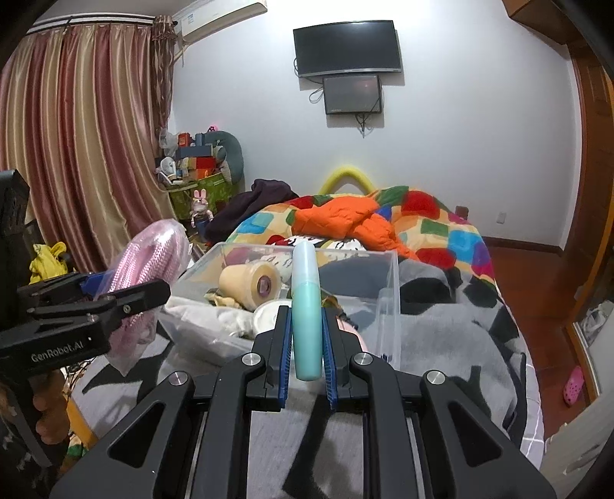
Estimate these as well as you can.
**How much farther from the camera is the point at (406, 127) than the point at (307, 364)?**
approximately 1.27 metres

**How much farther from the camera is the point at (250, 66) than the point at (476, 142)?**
approximately 0.20 metres

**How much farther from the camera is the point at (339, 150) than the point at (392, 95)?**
approximately 0.34 metres

